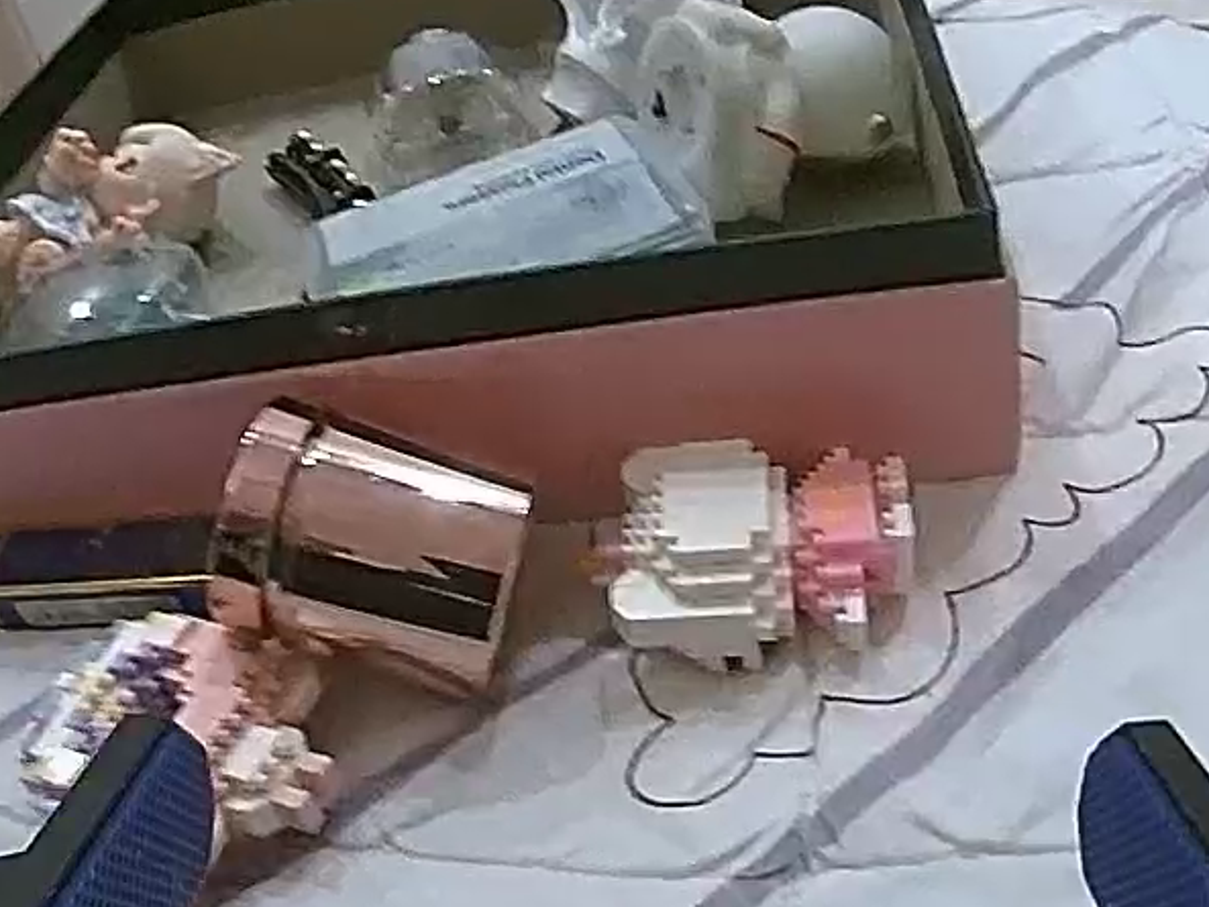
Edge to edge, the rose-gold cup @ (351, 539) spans 52 millimeters.
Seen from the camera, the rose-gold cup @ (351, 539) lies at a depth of 208 millimeters.
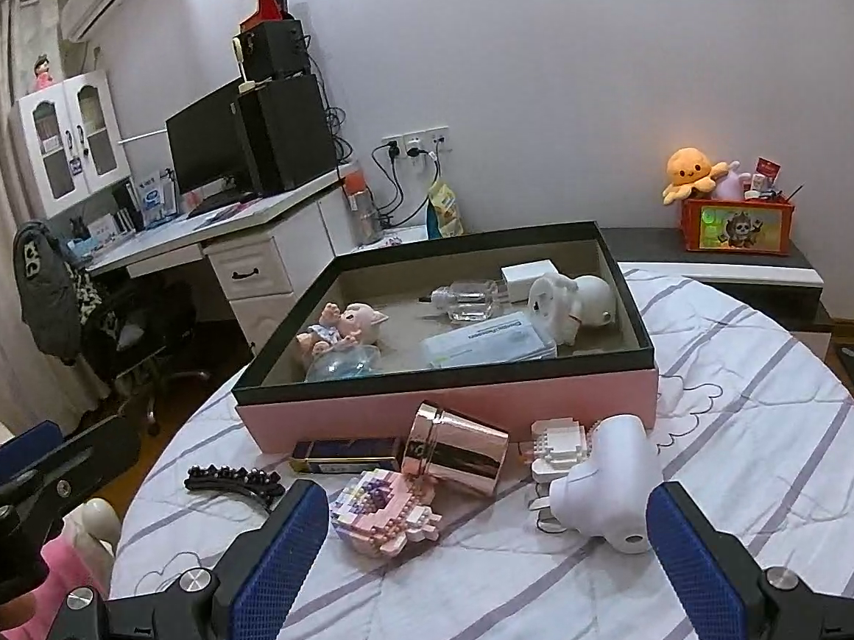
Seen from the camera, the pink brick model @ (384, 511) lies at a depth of 228 millimeters.
